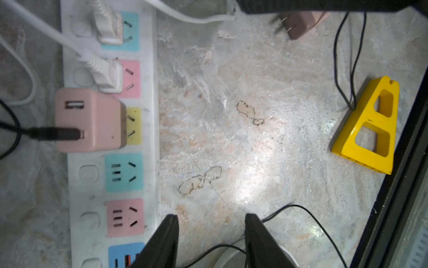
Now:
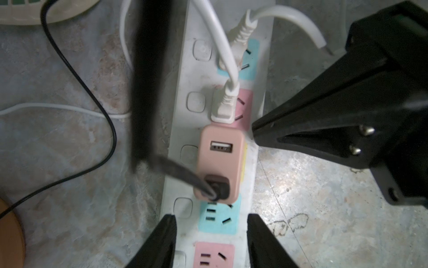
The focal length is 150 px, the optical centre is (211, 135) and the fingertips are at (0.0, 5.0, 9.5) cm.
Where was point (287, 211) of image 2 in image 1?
[202, 166]
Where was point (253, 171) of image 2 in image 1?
[152, 133]
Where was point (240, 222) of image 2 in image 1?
[145, 178]
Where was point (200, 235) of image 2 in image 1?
[109, 195]
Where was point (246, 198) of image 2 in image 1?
[148, 157]
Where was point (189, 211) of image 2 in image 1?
[96, 176]
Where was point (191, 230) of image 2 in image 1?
[99, 192]
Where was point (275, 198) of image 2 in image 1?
[190, 157]
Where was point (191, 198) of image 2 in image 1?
[95, 165]
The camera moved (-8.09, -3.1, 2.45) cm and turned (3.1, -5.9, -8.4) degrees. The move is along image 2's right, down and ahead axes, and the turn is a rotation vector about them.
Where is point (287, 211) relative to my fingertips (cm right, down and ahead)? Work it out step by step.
Match in image 1: (202, 166)
Lens distortion: small
Corrected for the turn = (202, 166) rotated by (-3.1, 5.9, 8.4) degrees = (212, 174)
Parallax in x = 212 - 287 = -75 px
Pixels from centre = 212 - 211 = 1 px
Depth = (focal length * move right - pixels from centre * move ahead) / parallax = (150 * (-8.09) - 1 * 2.45) / (-75) = (-1213.5 - 2.45) / (-75) = -1215.95 / (-75) = 16.2 cm
Right of the camera ≈ 8.3 cm
Down from the camera ≈ 7.7 cm
Offset = (right, down, depth) - fingertips = (8.3, 7.7, 16.2) - (0.0, 5.0, 9.5) = (8.3, 2.7, 6.7) cm
Between the fingers? no
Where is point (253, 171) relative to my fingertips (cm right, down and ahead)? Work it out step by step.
Match in image 1: (152, 133)
Lens distortion: small
Corrected for the turn = (152, 133) rotated by (-3.1, 5.9, 8.4) degrees = (169, 134)
Parallax in x = 169 - 253 = -84 px
Pixels from centre = 169 - 211 = -42 px
Depth = (focal length * move right - pixels from centre * move ahead) / parallax = (150 * (-8.09) - (-42) * 2.45) / (-84) = (-1213.5 - (-102.9)) / (-84) = -1110.6 / (-84) = 13.2 cm
Right of the camera ≈ 3.7 cm
Down from the camera ≈ 3.0 cm
Offset = (right, down, depth) - fingertips = (3.7, 3.0, 13.2) - (0.0, 5.0, 9.5) = (3.7, -2.0, 3.7) cm
Between the fingers? no
